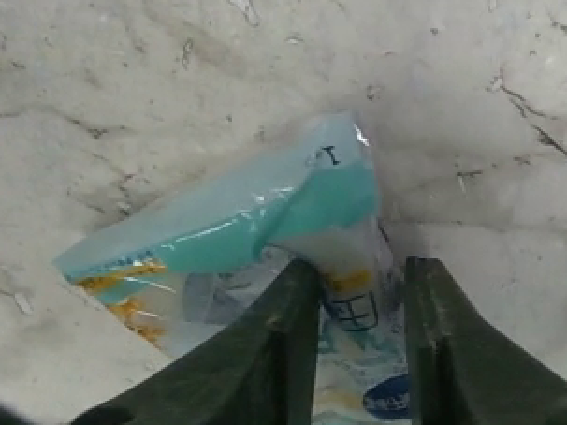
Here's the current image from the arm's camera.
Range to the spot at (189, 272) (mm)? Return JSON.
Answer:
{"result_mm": 147}
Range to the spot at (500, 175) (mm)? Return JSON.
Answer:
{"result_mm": 138}
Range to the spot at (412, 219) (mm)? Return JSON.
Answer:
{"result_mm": 147}
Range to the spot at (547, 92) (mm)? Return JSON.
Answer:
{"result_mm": 127}
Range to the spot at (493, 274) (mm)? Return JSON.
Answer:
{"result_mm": 151}
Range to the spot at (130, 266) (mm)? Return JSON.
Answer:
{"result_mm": 150}
